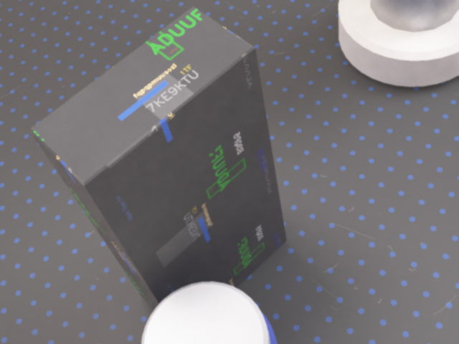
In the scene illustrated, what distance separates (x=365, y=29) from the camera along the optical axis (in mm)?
454

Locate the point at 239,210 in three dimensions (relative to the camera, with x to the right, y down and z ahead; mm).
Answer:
(5, 20, 343)

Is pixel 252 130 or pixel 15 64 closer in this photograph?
pixel 252 130

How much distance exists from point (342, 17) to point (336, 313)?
0.211 m

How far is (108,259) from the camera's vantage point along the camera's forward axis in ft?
1.397

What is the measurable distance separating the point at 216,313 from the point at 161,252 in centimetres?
4.1

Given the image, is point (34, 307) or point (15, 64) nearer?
point (34, 307)

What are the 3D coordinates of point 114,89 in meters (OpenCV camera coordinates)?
(-0.047, -0.034, 0.266)

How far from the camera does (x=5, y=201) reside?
0.463 meters

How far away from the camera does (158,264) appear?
12.45 inches

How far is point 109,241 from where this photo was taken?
0.322m

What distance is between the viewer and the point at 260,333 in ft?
0.938

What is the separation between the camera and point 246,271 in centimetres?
39.6

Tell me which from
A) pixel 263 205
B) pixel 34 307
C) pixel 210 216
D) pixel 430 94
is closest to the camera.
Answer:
pixel 210 216

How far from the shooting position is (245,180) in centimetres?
32.9

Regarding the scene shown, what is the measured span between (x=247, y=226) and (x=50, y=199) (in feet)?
0.548

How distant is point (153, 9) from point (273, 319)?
289 mm

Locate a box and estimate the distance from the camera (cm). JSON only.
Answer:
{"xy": [174, 159], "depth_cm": 27.4}
